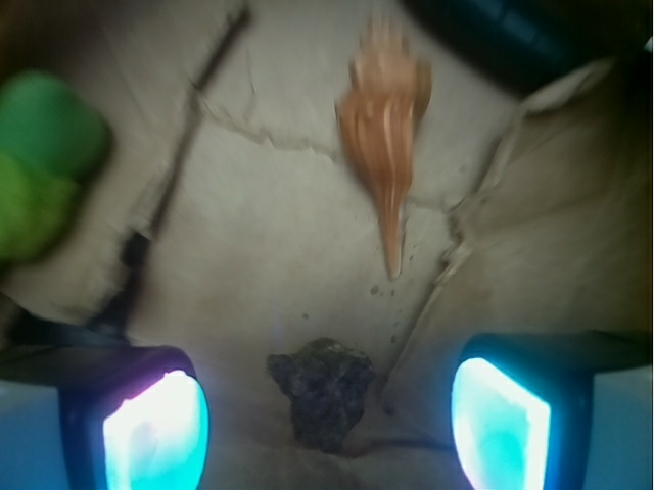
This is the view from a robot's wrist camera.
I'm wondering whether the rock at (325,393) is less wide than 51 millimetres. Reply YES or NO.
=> YES
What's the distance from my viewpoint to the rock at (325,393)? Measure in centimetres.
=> Roughly 10.1 centimetres.
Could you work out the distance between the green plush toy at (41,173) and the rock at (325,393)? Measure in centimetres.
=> Estimated: 10.9 centimetres.
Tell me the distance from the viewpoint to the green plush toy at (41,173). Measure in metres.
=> The camera is 0.095 metres from the green plush toy at (41,173).
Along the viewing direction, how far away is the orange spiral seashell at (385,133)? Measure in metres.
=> Around 0.091 metres.
